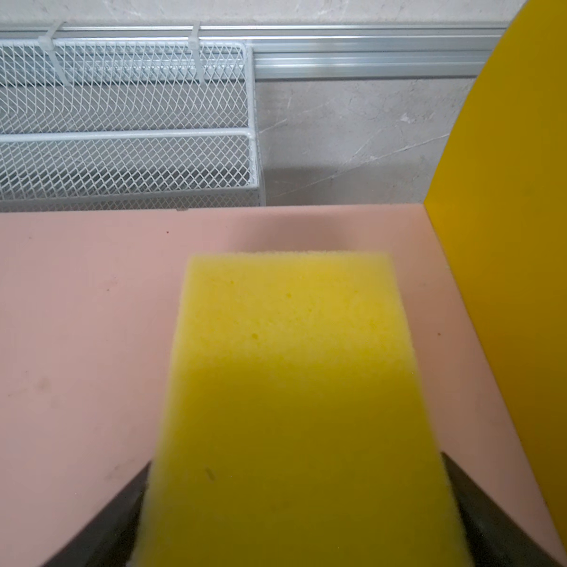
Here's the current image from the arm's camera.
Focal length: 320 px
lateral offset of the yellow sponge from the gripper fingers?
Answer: 0.4 inches to the left
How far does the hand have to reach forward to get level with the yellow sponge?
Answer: 0.3 inches
